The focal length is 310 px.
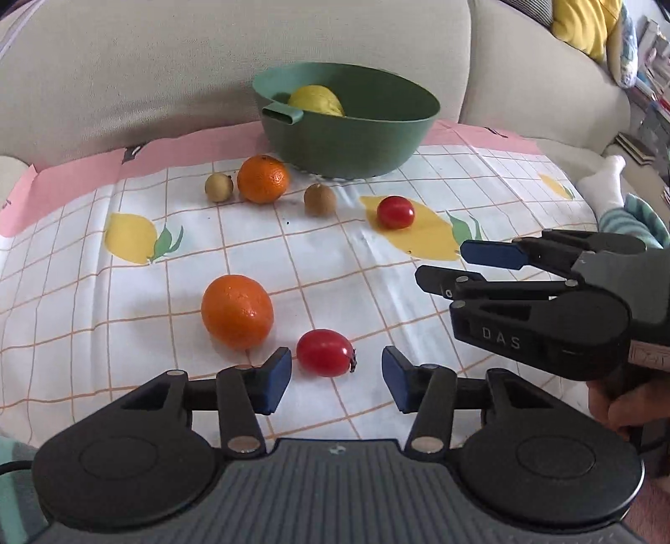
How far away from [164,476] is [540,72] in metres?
0.807

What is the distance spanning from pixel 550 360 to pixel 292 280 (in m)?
0.178

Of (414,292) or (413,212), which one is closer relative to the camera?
(414,292)

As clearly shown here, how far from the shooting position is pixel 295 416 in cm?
17.6

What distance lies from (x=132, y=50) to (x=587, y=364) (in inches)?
19.81

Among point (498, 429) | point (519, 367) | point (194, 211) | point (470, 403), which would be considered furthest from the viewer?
point (194, 211)

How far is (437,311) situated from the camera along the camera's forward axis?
233 mm

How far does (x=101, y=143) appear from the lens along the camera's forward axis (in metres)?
0.306

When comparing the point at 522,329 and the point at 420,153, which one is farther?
the point at 420,153

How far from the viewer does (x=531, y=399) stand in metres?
0.074

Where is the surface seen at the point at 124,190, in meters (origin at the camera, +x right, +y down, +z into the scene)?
(-0.211, -0.089, 0.249)

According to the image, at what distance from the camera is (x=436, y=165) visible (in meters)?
0.344

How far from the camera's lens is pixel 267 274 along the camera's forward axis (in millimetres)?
228

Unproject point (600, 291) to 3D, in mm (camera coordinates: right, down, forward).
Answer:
(124, 6, 108)

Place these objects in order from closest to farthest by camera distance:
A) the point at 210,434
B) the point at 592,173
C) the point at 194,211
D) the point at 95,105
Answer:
the point at 210,434, the point at 194,211, the point at 95,105, the point at 592,173

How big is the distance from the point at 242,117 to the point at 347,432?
0.391 meters

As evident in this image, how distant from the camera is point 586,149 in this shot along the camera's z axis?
659 millimetres

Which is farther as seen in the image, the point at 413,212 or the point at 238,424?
the point at 413,212

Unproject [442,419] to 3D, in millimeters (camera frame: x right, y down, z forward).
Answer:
(27, 35, 70)

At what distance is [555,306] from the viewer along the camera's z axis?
110mm

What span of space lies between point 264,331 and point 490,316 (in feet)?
0.416

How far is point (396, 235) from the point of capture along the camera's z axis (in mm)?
266

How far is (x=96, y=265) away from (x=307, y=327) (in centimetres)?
18.2
